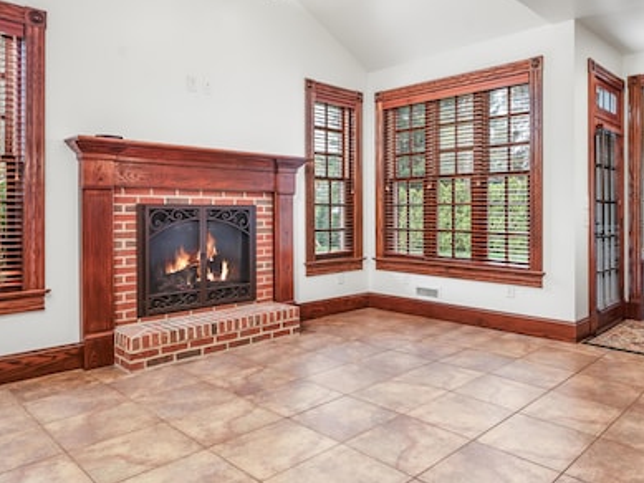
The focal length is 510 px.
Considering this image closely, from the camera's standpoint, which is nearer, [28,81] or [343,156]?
[28,81]

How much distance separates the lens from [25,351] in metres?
3.76

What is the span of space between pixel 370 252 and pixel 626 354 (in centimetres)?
287

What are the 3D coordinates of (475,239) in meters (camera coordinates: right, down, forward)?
(1.51, -0.03, 4.77)

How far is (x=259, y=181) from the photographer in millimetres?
4748

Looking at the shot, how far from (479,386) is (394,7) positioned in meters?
3.44

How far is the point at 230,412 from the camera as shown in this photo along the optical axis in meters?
2.97

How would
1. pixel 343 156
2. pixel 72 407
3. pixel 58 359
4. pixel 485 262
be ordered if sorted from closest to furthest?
1. pixel 72 407
2. pixel 58 359
3. pixel 485 262
4. pixel 343 156

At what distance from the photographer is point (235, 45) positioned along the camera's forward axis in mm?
4687

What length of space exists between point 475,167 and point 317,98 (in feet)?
5.99

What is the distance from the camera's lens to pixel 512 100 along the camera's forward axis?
4402 mm

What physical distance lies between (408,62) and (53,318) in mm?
3963

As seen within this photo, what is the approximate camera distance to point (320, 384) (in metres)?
3.33

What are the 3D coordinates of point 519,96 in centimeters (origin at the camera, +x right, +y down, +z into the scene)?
(180, -132, 435)

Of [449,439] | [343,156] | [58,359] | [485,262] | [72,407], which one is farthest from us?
[343,156]

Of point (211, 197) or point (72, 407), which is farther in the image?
point (211, 197)

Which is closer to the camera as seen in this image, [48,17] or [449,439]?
[449,439]

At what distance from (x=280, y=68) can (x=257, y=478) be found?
12.7ft

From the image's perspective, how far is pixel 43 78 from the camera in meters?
3.73

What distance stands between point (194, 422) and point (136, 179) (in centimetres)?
203

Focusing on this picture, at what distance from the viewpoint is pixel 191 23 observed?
4404 mm

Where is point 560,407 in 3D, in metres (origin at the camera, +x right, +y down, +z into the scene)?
(1.34, 0.94, 2.73)

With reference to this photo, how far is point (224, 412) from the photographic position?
9.75 feet
